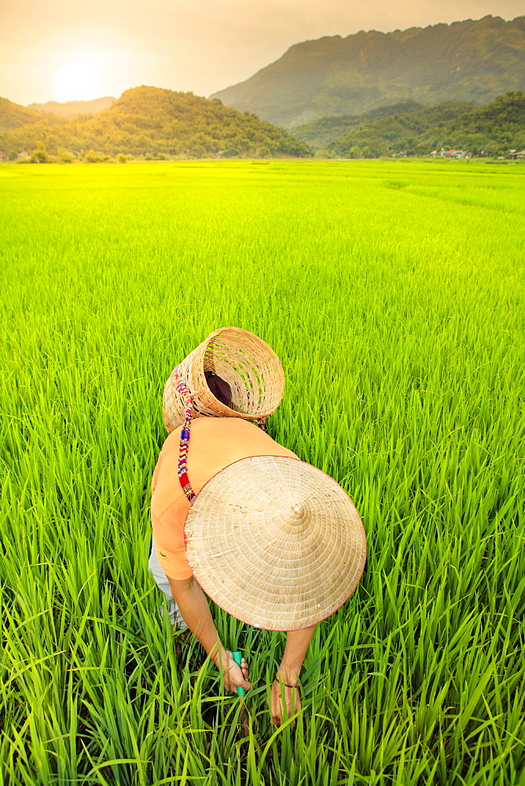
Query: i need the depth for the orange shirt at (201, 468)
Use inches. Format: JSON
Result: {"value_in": 49.8}
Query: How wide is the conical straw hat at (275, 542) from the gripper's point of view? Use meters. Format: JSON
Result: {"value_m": 0.390}
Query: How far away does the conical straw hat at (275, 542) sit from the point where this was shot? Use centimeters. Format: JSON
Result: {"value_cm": 103.7}
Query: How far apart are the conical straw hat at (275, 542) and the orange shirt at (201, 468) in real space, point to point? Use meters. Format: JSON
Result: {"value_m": 0.315}
